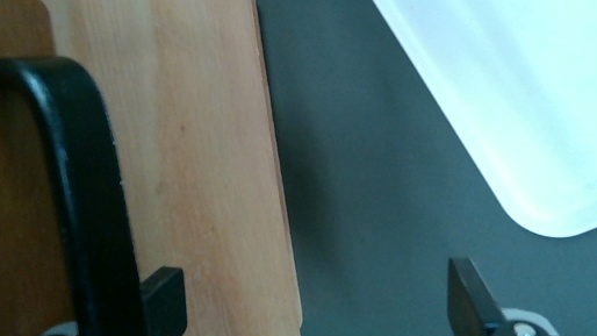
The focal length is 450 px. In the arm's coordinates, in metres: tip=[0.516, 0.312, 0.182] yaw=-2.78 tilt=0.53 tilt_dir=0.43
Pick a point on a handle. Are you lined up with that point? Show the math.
Handle: pixel (73, 183)
Where the gripper would land: (464, 146)
Error right in the picture ≈ -0.012 m
Error up in the picture ≈ 0.048 m (as if seen from straight overhead; perspective puts the point's pixel below the landing spot)
Picture right, in the arm's axes = (cos(yaw), sin(yaw)) = (cos(-2.78), sin(-2.78)) = (-0.935, -0.354)
Picture up, in the arm's axes = (-sin(yaw), cos(yaw)) = (0.354, -0.935)
Move = error right × picture right + error up × picture up = -0.012 × (-0.935, -0.354) + 0.048 × (0.354, -0.935) = (0.028, -0.041) m
Goal = tip + move = (0.516, 0.312) + (0.028, -0.041) = (0.544, 0.271) m
Distance to move = √(0.028² + (-0.041)²) = 0.050 m
Lined up (within 0.02 m)? 0.050 ≥ 0.02, so no
